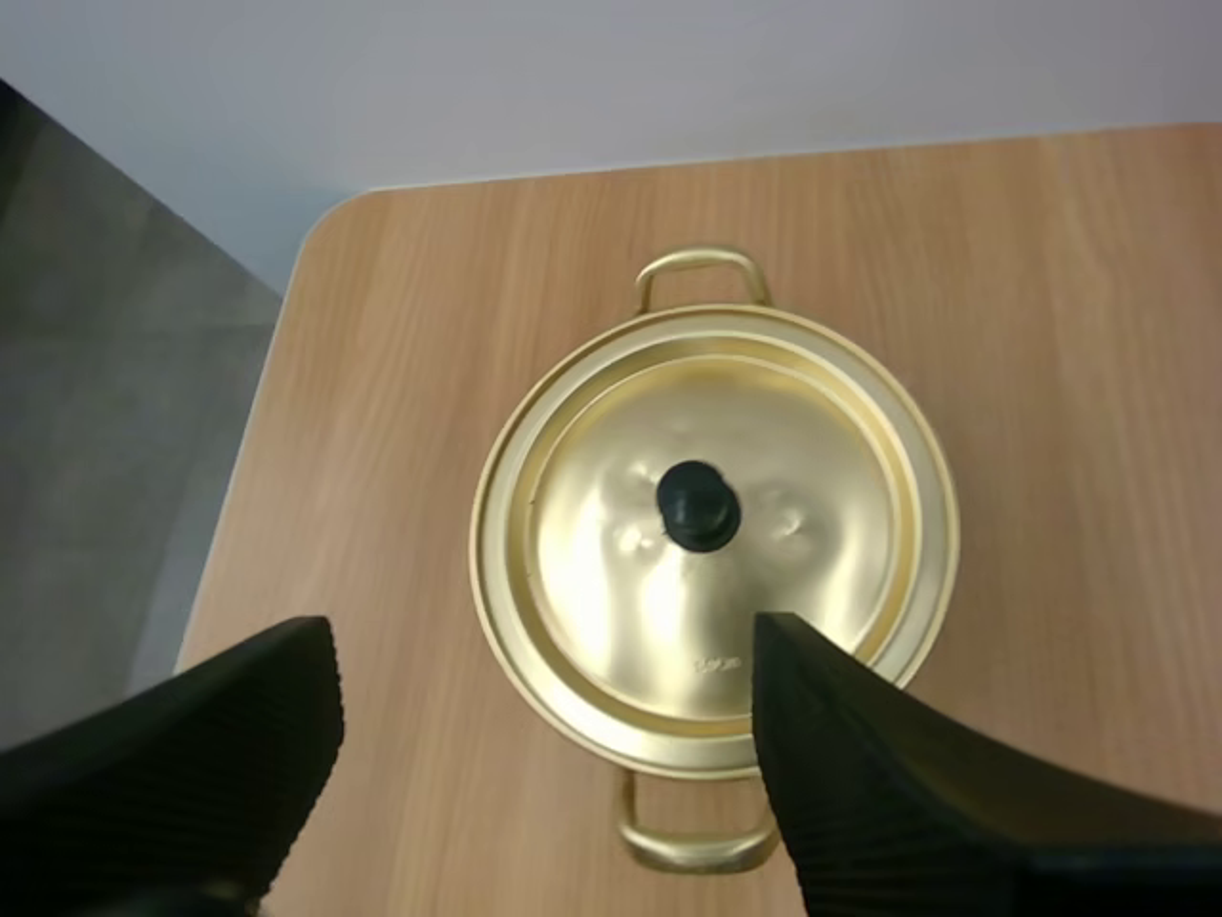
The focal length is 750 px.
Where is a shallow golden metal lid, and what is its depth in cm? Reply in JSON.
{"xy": [596, 549], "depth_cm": 26.9}
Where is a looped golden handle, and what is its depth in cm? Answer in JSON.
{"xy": [697, 256], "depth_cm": 28.0}
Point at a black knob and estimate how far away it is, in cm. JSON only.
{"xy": [701, 514], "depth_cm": 23.7}
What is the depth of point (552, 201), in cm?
43.2
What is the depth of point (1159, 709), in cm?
27.2
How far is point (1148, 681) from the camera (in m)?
0.276
